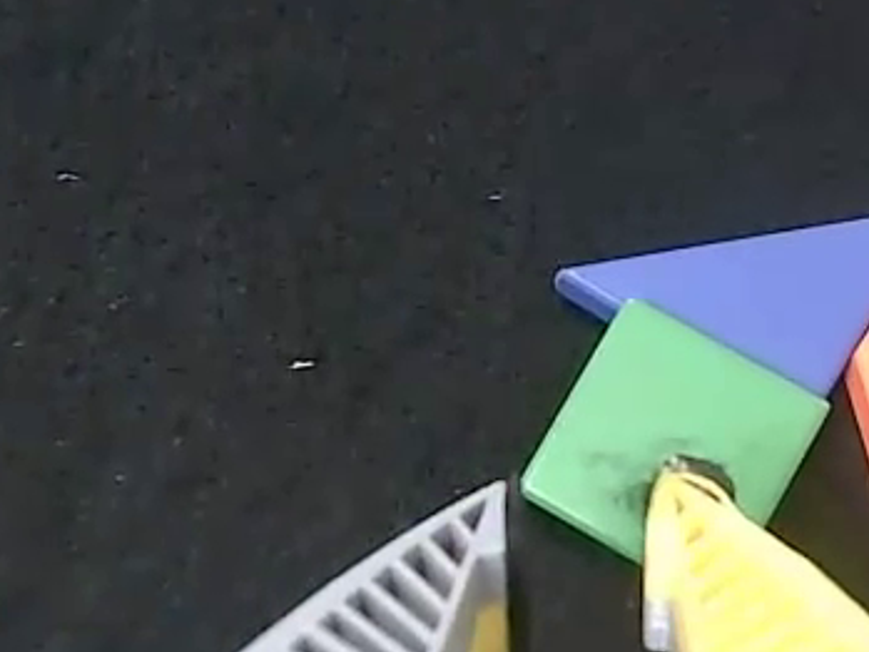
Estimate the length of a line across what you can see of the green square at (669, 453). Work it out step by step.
Actual size ≈ 3.4 cm
Endpoints: (615, 550), (730, 349)
Apparent size = sqrt((730 - 615)^2 + (550 - 349)^2) = 232 px
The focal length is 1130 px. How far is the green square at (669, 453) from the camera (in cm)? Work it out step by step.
Depth = focal length * actual size / apparent size = 1130 * 3.4 / 232 = 16.6 cm
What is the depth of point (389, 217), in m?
0.19
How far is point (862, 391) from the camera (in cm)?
17.5
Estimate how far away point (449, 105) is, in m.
0.20
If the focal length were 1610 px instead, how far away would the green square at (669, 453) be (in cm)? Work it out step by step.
Depth = focal length * actual size / apparent size = 1610 * 3.4 / 232 = 23.6 cm
